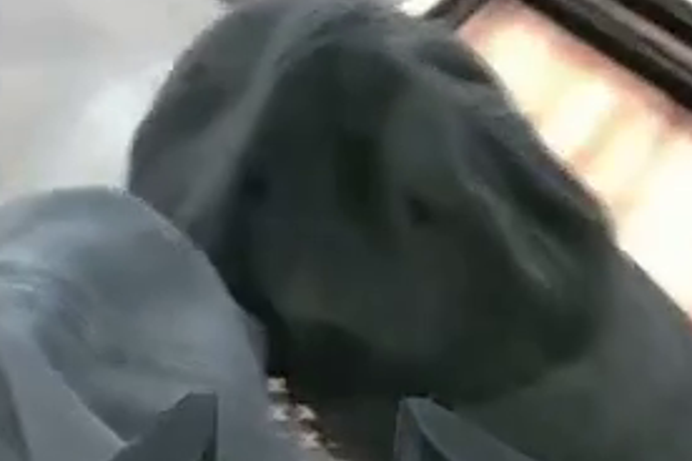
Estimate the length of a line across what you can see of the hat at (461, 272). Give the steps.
Real size ≈ 12.7 cm
Endpoints: (305, 400), (575, 180)
Size in the image = √((575 - 305)² + (400 - 180)²) = 348 px
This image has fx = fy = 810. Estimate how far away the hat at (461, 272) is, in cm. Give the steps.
Depth = focal length · real size / size in the image = 810 · 12.7 / 348 = 29.6 cm
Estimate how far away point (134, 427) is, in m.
0.225
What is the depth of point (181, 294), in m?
0.255
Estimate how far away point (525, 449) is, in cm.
28.5
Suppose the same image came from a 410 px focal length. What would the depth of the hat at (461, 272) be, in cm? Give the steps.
Depth = focal length · real size / size in the image = 410 · 12.7 / 348 = 15.0 cm
